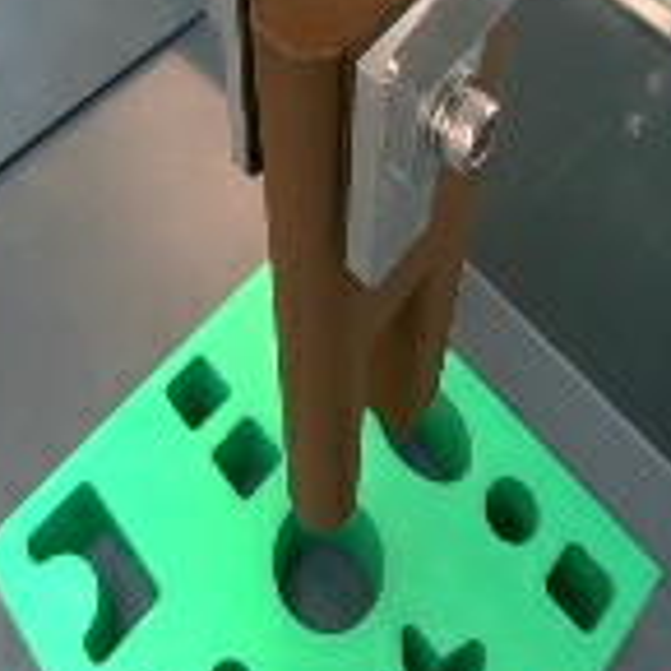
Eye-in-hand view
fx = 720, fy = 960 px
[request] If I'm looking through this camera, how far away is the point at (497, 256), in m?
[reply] 0.464 m or so.
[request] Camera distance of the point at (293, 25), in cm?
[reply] Depth: 11.6 cm.
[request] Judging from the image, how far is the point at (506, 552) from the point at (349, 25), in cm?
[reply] It comes to 27.0 cm.
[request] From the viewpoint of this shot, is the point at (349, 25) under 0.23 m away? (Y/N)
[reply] Y
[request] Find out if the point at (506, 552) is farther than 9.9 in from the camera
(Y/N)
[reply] Y
